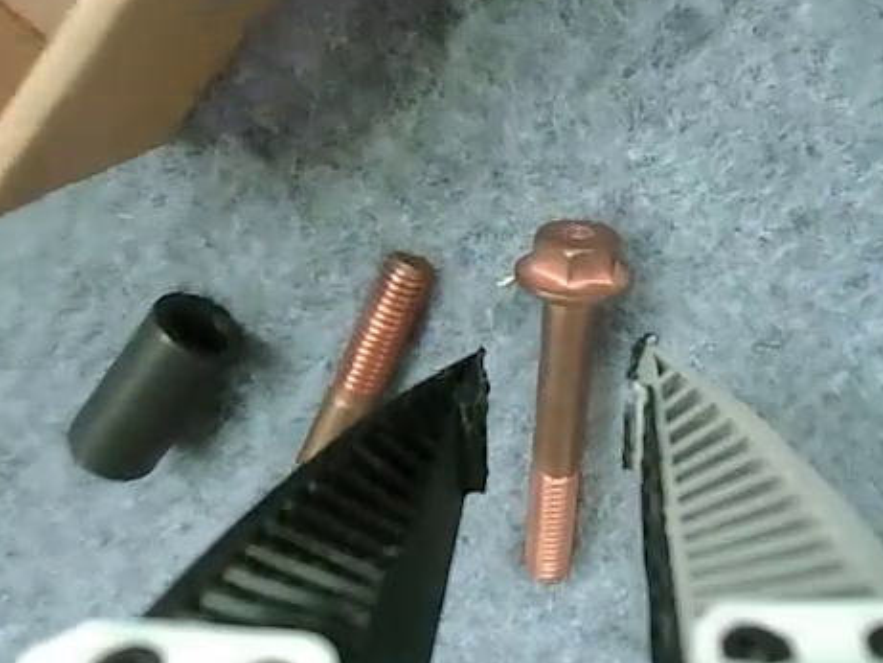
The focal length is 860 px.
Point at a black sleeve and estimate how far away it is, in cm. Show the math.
Position in the image: (156, 386)
Edge pixels: (101, 476), (221, 305)
Size in pixels = sqrt((221 - 101)**2 + (476 - 305)**2) = 209 px
True size ~ 3.8 cm
Distance from the camera = focal length * true size / size in pixels = 860 * 3.8 / 209 = 15.6 cm
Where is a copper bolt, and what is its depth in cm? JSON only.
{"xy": [560, 386], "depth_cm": 15.6}
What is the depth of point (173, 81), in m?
0.13
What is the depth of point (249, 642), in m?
0.07
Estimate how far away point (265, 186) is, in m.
0.16
